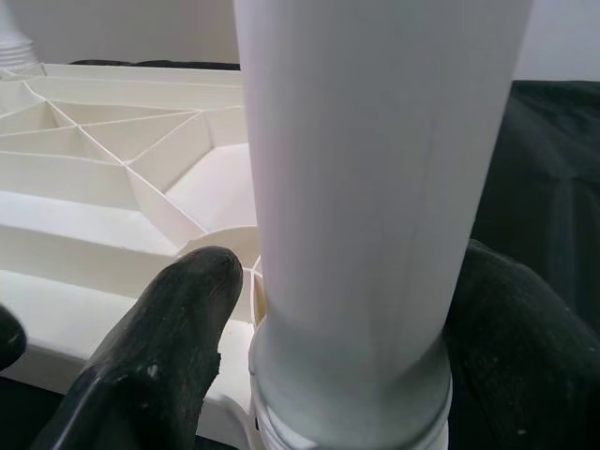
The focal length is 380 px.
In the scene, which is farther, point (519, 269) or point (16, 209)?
point (16, 209)

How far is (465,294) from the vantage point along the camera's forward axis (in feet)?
0.25

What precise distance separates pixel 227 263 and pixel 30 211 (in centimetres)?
23.7

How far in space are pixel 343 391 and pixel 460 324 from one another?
0.03 metres

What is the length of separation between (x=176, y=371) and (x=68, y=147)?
32.6 cm

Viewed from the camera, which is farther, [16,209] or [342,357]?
[16,209]

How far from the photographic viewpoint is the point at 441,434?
0.08m

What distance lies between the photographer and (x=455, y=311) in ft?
0.25

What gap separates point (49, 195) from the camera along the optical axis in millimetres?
278

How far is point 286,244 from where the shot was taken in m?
0.06

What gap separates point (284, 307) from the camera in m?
0.07

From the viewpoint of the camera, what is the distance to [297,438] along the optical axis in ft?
0.26

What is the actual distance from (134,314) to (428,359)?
0.186 ft

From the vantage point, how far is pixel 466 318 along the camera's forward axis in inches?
2.91

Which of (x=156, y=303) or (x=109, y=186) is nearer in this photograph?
(x=156, y=303)

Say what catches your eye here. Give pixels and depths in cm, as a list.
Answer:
- leg (374, 187): 5.3 cm

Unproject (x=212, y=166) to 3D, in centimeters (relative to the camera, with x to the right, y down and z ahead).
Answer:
(-7.3, -4.6, 31.9)

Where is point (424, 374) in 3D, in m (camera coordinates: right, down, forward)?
(0.025, 0.031, 0.076)
